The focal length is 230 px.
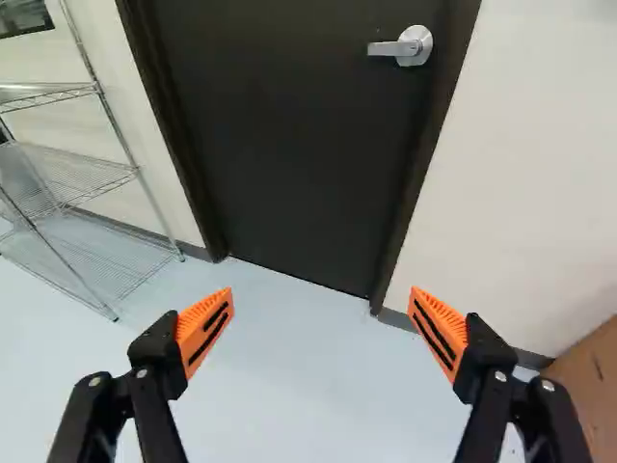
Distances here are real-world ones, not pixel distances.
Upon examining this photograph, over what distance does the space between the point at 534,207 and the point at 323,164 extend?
0.61m

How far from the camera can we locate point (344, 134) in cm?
71.0

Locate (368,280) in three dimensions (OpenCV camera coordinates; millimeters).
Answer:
(237, 181, 1057)

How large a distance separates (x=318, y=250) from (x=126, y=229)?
4.251 ft

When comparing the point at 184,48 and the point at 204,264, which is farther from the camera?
the point at 204,264

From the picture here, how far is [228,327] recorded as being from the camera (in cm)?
103.7

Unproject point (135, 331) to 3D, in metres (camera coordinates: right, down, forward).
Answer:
(-0.805, 0.401, 1.007)

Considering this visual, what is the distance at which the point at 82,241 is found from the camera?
1433 mm

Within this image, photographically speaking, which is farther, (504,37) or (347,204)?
(347,204)

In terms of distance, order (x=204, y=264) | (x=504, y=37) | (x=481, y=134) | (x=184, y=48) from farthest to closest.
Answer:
(x=204, y=264) > (x=184, y=48) > (x=481, y=134) > (x=504, y=37)

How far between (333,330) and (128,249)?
51.98 inches

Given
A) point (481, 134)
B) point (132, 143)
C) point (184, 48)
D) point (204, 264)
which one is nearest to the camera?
point (481, 134)

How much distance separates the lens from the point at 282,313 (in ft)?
3.60

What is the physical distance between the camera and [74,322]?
3.362 feet

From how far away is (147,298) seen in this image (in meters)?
1.14

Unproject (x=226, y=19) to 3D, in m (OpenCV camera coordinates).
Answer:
(-0.260, -0.631, 0.642)

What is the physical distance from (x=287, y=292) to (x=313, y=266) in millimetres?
198

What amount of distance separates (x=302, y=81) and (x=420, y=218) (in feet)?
1.80

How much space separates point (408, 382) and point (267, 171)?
98.7 centimetres

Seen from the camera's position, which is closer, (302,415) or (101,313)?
(302,415)

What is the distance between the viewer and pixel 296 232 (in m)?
1.04

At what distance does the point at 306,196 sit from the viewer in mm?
901

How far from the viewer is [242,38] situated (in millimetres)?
653
